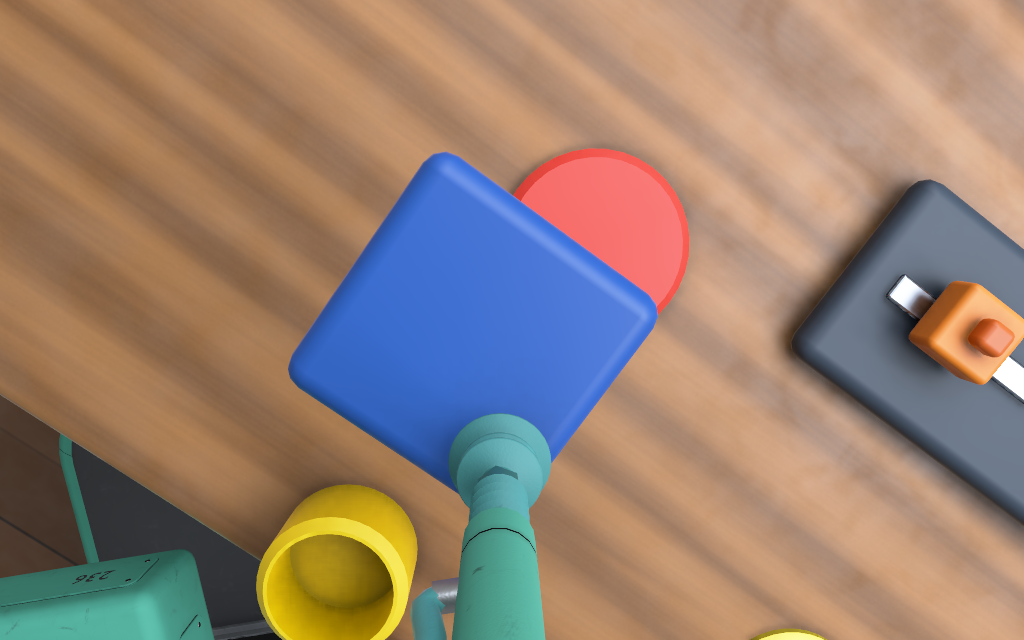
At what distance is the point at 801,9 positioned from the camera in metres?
0.377

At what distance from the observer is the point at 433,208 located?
21.1 centimetres

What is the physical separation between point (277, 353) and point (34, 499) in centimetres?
110.8

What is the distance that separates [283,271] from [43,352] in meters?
0.143

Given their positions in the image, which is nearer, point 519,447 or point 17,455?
point 519,447

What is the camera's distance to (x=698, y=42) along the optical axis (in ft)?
1.239

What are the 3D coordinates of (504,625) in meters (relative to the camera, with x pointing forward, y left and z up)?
(0.124, 0.001, -0.054)

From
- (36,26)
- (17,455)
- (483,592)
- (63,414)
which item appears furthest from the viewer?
(17,455)

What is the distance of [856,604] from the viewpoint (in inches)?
16.86

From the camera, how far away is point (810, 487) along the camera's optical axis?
1.366 ft

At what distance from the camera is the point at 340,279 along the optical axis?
391 millimetres

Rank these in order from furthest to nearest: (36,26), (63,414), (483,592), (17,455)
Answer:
(17,455), (63,414), (36,26), (483,592)

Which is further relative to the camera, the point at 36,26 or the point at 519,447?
the point at 36,26

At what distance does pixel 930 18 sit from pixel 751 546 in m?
0.314

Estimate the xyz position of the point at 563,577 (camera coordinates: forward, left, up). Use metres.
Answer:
(0.421, -0.031, -0.155)

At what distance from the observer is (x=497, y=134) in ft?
1.253

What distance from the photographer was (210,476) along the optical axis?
1.332 ft

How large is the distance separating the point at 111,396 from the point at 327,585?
0.539 ft

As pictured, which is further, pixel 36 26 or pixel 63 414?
pixel 63 414

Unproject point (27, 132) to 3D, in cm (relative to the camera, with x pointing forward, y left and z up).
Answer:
(37.5, 26.0, 10.1)

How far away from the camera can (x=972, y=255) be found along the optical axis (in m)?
0.376

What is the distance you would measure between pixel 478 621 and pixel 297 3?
0.346 m

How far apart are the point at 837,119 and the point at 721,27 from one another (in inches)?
3.23
